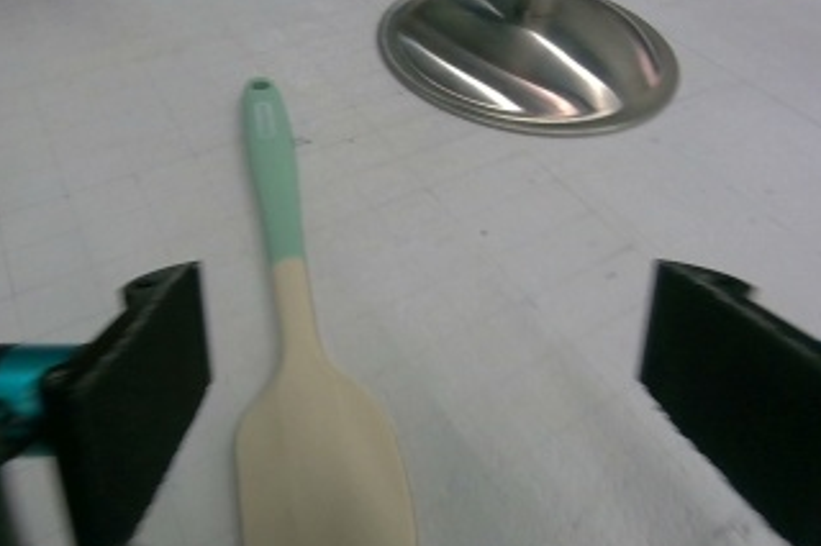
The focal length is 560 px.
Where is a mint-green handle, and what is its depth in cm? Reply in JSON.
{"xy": [270, 144], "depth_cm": 22.0}
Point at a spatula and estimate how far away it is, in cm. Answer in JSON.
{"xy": [324, 483], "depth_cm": 13.9}
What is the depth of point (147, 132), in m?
0.23
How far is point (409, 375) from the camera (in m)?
0.16
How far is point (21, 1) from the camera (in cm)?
29.5
